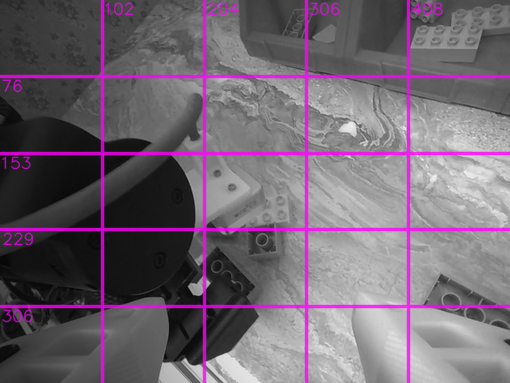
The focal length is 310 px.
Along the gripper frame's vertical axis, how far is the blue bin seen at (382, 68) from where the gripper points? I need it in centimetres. up by 5.2 centimeters
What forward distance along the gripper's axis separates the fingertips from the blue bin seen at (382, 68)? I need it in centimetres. 26.7 centimeters
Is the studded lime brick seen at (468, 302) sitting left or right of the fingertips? right
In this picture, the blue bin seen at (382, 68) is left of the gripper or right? right
